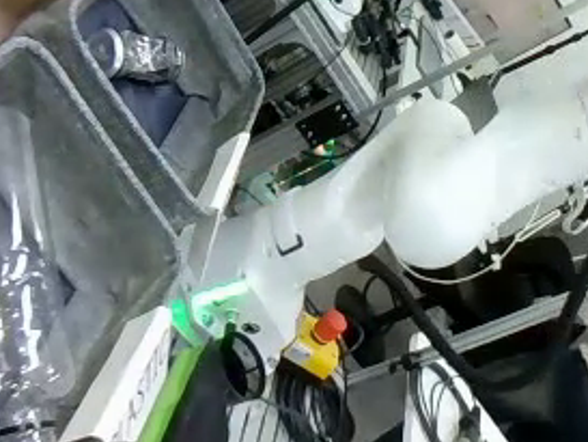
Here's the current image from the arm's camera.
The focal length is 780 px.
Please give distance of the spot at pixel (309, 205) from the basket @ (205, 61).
Around 8.1 in
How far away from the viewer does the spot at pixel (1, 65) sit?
Around 19.9 in
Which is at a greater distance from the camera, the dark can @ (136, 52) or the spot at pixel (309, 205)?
The spot at pixel (309, 205)
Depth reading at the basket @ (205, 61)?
Around 34.1 in
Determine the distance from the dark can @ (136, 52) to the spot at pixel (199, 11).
Around 4.3 in
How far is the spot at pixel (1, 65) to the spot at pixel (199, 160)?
Around 12.6 in
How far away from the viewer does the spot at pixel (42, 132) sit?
Around 22.0 in
